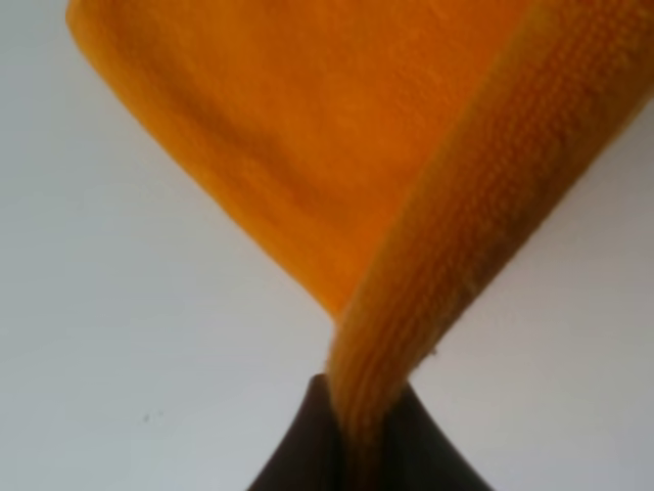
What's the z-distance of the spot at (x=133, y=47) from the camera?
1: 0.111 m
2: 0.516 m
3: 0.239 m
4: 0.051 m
3
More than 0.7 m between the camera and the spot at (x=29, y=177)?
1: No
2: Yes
1
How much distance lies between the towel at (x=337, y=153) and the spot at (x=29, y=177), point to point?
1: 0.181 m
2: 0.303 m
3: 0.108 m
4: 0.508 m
1
